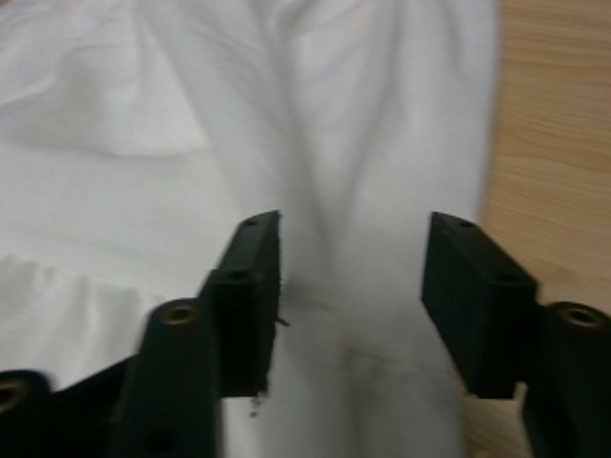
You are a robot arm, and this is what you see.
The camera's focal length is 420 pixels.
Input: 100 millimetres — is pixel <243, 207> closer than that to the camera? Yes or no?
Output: No.
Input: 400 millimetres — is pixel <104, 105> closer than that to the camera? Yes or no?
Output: Yes.
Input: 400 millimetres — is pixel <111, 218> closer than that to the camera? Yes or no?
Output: Yes.
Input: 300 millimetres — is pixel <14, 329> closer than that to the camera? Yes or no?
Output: Yes.
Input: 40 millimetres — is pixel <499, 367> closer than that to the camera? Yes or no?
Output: No.
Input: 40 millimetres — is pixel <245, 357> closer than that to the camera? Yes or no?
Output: No.
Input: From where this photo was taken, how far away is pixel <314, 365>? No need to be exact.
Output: About 125 millimetres.
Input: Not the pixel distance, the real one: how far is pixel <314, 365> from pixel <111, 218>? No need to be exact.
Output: About 119 millimetres.
